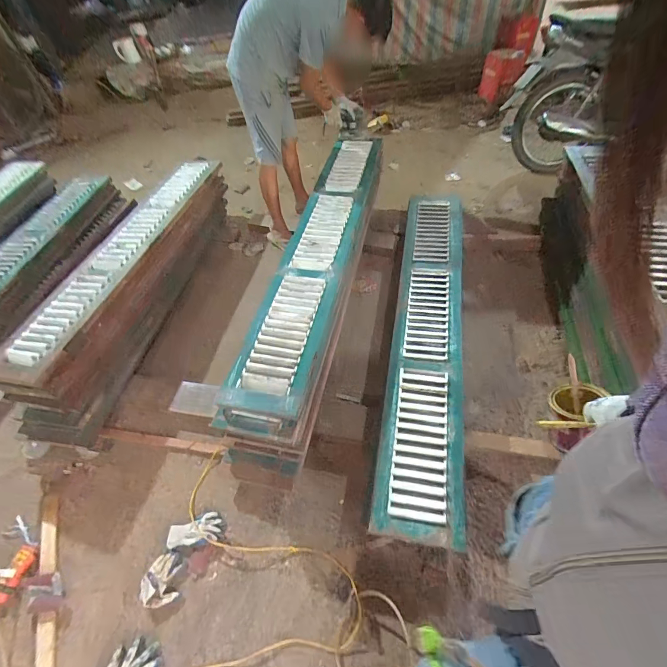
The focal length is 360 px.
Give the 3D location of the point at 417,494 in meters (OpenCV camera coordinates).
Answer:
(0.257, 0.493, 1.116)

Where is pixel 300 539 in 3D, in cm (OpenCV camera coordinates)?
(-10.9, 68.1, 120.5)

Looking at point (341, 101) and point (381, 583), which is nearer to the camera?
point (381, 583)

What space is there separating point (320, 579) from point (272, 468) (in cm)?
36.5

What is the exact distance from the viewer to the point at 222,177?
2.221 metres

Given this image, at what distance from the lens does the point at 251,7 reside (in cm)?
154.2

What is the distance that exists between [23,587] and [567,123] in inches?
128.20

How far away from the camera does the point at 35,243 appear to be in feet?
6.420

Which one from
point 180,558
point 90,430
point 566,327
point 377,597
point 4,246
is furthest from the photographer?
point 4,246

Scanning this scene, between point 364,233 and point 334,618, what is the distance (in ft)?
5.118

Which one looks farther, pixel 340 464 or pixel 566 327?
pixel 566 327

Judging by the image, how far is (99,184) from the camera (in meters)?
2.222

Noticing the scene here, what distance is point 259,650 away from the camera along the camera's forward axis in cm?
103.8

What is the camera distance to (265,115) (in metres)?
1.846

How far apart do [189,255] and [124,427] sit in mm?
869

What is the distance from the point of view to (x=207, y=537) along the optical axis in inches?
47.46

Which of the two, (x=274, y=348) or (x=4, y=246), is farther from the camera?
(x=4, y=246)

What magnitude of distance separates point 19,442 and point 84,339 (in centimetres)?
48.3

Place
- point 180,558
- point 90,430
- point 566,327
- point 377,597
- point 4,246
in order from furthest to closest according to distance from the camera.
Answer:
point 4,246 → point 566,327 → point 90,430 → point 180,558 → point 377,597

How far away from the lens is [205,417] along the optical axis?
4.864ft

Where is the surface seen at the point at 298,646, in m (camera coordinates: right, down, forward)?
(-0.099, 0.893, 1.039)

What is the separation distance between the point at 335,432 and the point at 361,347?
0.372 m

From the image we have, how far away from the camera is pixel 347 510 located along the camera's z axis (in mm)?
1262
